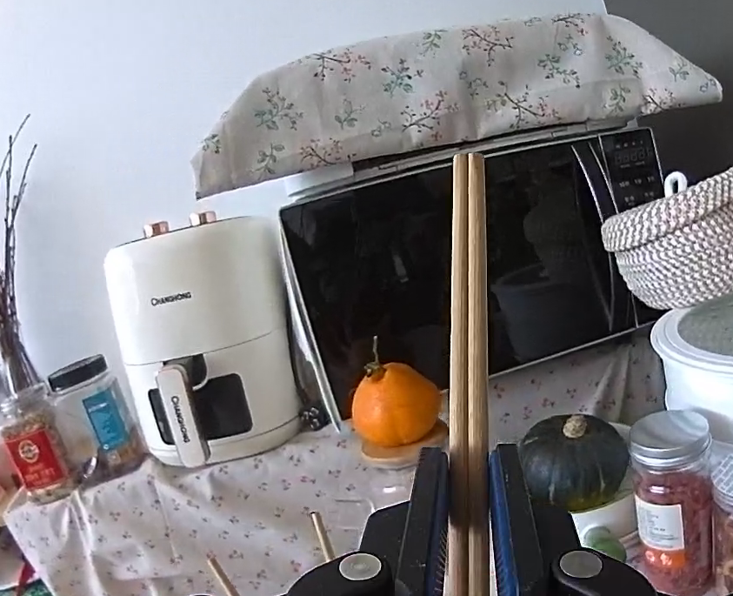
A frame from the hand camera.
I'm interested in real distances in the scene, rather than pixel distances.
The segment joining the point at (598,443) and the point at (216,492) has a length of 45.0 cm.
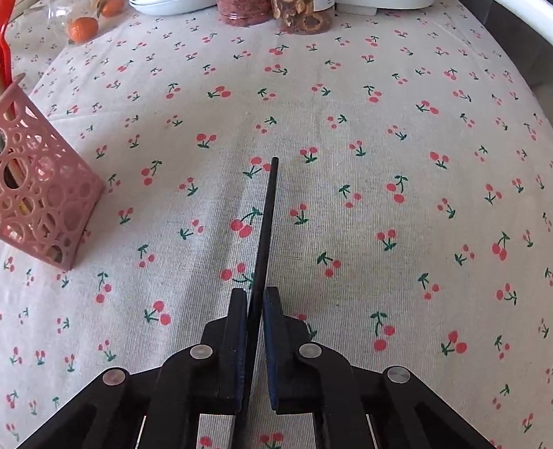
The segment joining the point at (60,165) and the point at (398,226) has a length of 18.8 cm.
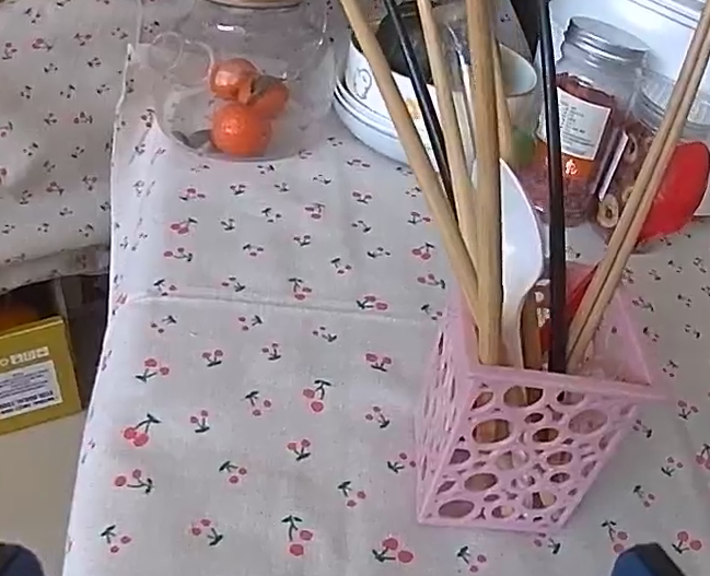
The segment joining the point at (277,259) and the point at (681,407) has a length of 25.4 cm.
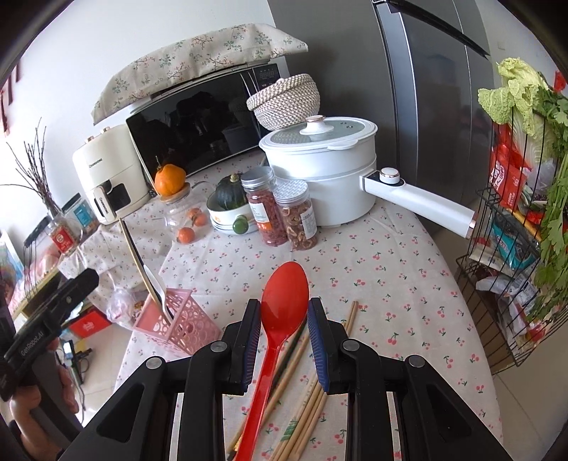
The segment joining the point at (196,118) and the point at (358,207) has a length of 46.5 cm.
